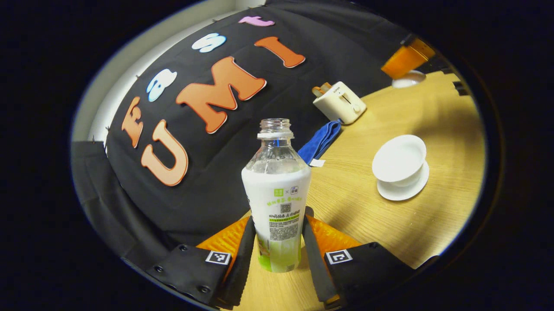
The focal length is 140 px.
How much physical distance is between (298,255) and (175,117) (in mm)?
727

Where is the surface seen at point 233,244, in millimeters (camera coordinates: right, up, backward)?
(-32, -74, -81)

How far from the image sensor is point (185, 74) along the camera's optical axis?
0.474 metres

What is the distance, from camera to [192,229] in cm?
59.0

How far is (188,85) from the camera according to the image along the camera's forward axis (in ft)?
1.591

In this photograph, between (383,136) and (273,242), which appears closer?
(273,242)

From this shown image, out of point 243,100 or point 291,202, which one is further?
point 243,100

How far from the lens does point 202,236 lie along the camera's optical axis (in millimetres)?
610

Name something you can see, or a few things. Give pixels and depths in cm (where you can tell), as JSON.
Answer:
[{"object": "table", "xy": [359, 203], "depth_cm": 18.8}, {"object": "bottle", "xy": [277, 194], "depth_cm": 9.2}, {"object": "open cup", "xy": [400, 160]}]

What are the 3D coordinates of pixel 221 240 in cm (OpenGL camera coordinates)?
(-4.4, -7.3, -8.5)

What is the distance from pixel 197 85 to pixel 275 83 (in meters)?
0.375

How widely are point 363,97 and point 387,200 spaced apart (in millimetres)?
607

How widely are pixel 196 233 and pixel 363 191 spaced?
86.0 centimetres

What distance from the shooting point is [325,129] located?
506 millimetres

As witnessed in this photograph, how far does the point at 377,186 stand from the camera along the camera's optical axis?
0.170 m

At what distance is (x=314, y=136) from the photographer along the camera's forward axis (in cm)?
60.3

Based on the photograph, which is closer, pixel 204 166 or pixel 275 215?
pixel 275 215

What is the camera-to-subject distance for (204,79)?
19.49 inches
